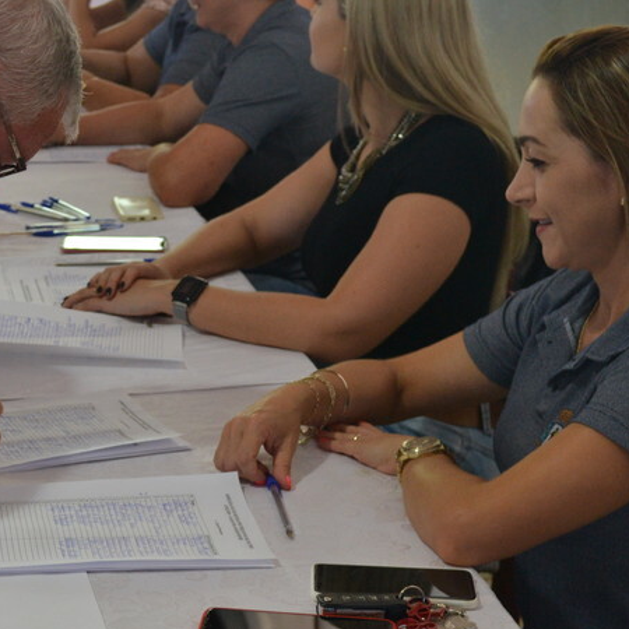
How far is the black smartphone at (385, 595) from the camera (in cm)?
127.1
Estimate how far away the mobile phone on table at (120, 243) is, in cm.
248.0
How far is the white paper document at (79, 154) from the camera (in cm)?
336.1
